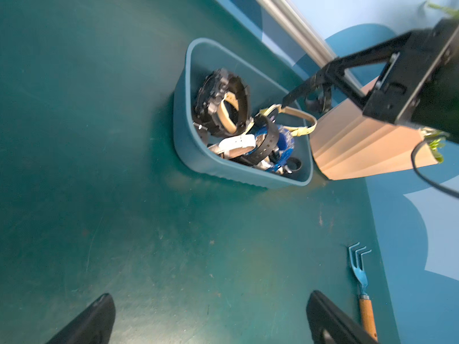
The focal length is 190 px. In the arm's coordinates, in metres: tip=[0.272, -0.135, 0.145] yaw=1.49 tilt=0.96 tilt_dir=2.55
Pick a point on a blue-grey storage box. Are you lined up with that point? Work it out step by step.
Blue-grey storage box: at (207, 56)
Going straight down, the gripper lands at: (137, 268)
Error right in the image: about 0.044 m
Error up in the image: about 0.242 m
Image right, in the arm's axes = (cos(yaw), sin(yaw)) = (cos(1.49), sin(1.49)) = (0.081, 0.997)
Image up, in the arm's axes = (-sin(yaw), cos(yaw)) = (-0.997, 0.081)
Move = error right * image right + error up * image up = 0.044 * (0.081, 0.997) + 0.242 * (-0.997, 0.081) = (-0.238, 0.063) m
Goal = tip + move = (0.272, -0.135) + (-0.238, 0.063) = (0.034, -0.072) m
Length of the move = sqrt((-0.238)^2 + 0.063^2) = 0.246 m
Lined up (within 0.02 m)? 0.246 >= 0.02, so no
